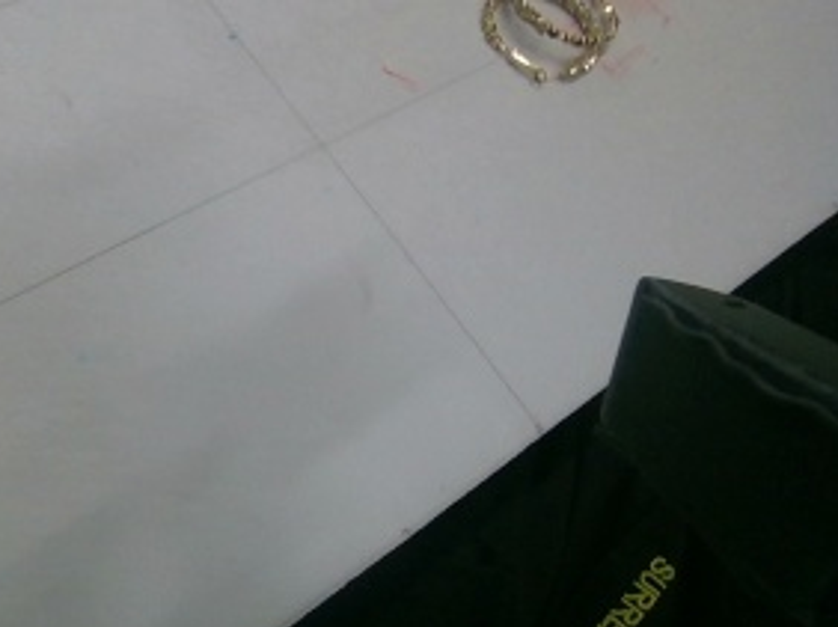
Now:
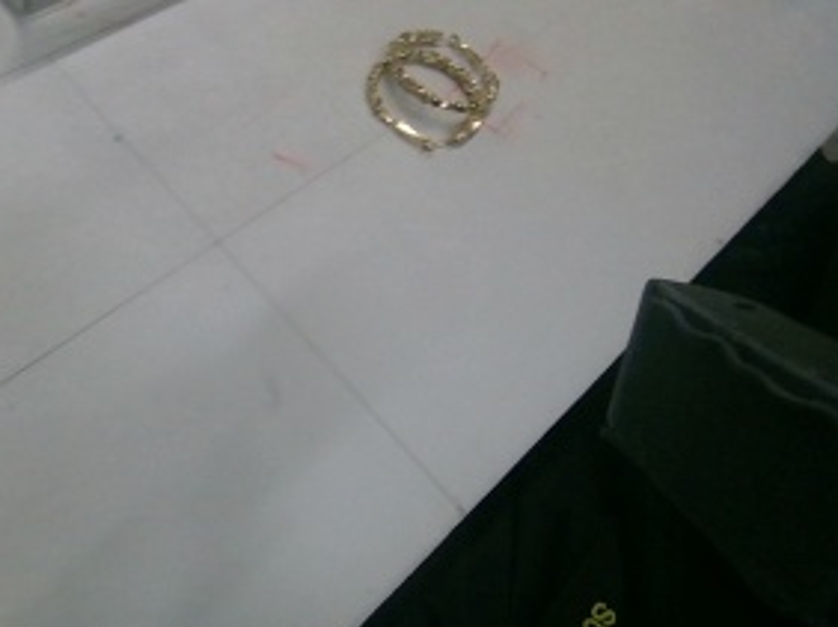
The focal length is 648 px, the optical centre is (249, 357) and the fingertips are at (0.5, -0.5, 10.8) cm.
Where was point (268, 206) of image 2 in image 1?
[375, 117]
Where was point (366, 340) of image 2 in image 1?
[460, 256]
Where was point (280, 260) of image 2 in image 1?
[382, 169]
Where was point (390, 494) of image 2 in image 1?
[471, 405]
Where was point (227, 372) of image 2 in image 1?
[321, 269]
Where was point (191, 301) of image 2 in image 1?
[292, 198]
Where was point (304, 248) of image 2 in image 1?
[406, 161]
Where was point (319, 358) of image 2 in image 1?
[412, 266]
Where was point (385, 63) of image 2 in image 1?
out of view
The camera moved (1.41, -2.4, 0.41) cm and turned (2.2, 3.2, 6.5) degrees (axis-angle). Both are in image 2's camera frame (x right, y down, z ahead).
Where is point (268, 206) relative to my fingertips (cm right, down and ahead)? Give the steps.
Match in image 1: (375, 117)
Lens distortion: small
Corrected for the turn = (375, 117) rotated by (-2.2, -3.2, -6.5) degrees = (311, 136)
Parallax in y = 136 - 206 = -70 px
Pixels from centre = 136 - 357 = -221 px
Depth = (focal length · move down - pixels from centre · move ahead) / parallax = (648 · (-2.4) - (-221) · 0.41) / (-70) = (-1555.2 - (-90.61)) / (-70) = -1464.59 / (-70) = 20.9 cm
Right of the camera = (x - centre x) · depth / focal length = (268 - 249) · 20.9 / 648 = 0.6 cm
Down from the camera = (y - centre y) · depth / focal length = (206 - 357) · 20.9 / 648 = -4.9 cm
Offset = (right, down, depth) - fingertips = (0.6, -4.9, 20.9) - (0.5, -0.5, 10.8) = (0.1, -4.4, 10.1) cm
Between the fingers? no
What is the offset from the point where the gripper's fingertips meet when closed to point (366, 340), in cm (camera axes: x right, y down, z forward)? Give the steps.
Match in image 1: (460, 256)
Lens distortion: small
Corrected for the turn = (460, 256) rotated by (-2.2, -3.2, -6.5) degrees = (409, 262)
Parallax in y = 262 - 340 = -78 px
Pixels from centre = 262 - 357 = -95 px
Depth = (focal length · move down - pixels from centre · move ahead) / parallax = (648 · (-2.4) - (-95) · 0.41) / (-78) = (-1555.2 - (-38.95)) / (-78) = -1516.25 / (-78) = 19.4 cm
Right of the camera = (x - centre x) · depth / focal length = (366 - 249) · 19.4 / 648 = 3.5 cm
Down from the camera = (y - centre y) · depth / focal length = (340 - 357) · 19.4 / 648 = -0.5 cm
Offset = (right, down, depth) - fingertips = (3.5, -0.5, 19.4) - (0.5, -0.5, 10.8) = (3.0, 0.0, 8.6) cm
Between the fingers? no
